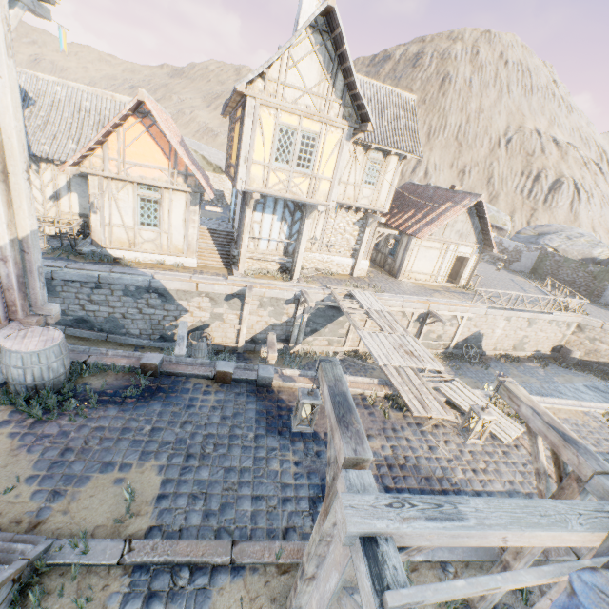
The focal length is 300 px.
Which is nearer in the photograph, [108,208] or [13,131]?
[13,131]

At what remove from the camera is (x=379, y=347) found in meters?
10.4

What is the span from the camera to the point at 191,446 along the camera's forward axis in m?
5.75

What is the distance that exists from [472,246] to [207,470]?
21.0 m

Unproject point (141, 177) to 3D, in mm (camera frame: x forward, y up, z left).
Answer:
(12000, 5006, 6431)

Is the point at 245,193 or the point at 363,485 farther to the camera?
the point at 245,193

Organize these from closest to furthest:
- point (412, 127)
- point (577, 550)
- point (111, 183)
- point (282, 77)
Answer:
point (577, 550) < point (282, 77) < point (111, 183) < point (412, 127)

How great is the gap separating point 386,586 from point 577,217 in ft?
229

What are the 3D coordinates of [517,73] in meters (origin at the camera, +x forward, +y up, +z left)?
(73.75, 55.89, -51.51)

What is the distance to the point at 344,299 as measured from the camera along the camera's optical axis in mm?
14062

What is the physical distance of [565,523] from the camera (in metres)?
2.41

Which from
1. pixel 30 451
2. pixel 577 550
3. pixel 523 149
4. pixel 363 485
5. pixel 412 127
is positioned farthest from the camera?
pixel 523 149

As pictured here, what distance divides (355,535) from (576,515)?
77.0 inches

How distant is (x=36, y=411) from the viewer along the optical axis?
557 centimetres

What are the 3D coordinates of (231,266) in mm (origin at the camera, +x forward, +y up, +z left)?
(14859, 1834, 3552)

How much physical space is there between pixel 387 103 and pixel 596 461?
17.6m

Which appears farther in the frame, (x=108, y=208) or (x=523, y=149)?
(x=523, y=149)

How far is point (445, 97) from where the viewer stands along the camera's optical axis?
225 feet

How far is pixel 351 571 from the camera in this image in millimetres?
2244

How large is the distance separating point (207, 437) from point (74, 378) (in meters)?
3.24

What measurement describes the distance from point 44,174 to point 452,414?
18097 millimetres

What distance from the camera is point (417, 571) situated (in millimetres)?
4645

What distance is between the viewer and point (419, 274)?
20.2m
